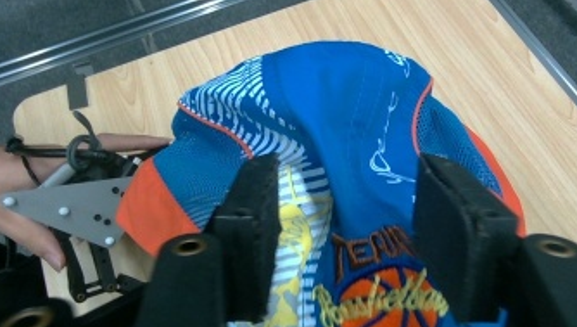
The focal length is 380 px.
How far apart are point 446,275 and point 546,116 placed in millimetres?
440

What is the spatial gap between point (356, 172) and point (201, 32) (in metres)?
1.237

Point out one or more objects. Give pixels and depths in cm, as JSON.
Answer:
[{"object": "blue cap", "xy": [356, 134], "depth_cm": 14.0}]

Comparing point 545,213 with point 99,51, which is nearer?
point 545,213

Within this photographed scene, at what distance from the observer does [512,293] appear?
0.065m

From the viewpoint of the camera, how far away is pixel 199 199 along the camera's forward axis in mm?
168

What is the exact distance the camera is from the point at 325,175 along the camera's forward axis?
0.125m

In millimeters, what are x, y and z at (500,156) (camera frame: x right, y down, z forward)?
(235, -8, 399)

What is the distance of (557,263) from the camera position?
5.9cm

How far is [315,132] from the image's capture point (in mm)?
124

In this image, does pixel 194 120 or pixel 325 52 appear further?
pixel 194 120

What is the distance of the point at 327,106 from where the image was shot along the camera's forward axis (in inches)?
5.01

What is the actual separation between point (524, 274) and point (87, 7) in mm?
1504

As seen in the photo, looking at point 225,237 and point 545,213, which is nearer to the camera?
point 225,237

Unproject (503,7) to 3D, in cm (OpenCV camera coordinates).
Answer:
(74.6, -53.9, 123.6)

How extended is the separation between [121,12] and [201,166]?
1.299 m

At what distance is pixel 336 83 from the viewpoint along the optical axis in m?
0.132

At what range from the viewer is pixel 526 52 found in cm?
45.0
